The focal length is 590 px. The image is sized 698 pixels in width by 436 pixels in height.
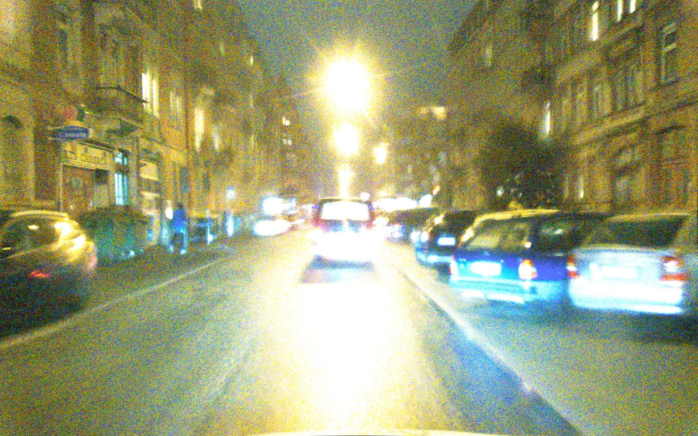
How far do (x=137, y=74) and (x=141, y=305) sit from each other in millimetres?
15660

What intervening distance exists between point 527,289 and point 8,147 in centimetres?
1276

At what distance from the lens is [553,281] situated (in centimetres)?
811

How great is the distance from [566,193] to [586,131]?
14.2 feet

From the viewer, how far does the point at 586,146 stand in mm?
28735

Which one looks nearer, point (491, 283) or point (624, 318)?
point (624, 318)

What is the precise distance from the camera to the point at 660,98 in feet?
72.5

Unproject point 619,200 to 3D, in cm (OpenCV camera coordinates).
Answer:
(1165, -61, 2586)

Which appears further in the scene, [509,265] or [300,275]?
[300,275]

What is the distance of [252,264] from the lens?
17.2 metres

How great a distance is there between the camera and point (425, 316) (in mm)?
8618

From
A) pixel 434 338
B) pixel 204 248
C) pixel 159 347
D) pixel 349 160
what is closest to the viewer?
pixel 159 347

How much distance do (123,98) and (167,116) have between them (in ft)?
17.1

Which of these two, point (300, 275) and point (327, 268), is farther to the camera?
point (327, 268)

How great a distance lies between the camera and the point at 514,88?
40.6 m

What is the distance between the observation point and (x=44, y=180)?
51.8ft

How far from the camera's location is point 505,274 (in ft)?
27.8

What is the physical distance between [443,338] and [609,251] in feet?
7.37

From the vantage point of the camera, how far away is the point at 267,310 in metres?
9.30

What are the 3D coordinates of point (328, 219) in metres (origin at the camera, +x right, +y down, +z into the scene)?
(-0.75, 0.14, 16.76)

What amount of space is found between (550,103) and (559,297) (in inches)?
1067

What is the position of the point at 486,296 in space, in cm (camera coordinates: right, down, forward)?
(195, 116, 868)

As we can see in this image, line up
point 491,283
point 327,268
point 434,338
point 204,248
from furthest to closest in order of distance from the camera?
point 204,248, point 327,268, point 491,283, point 434,338
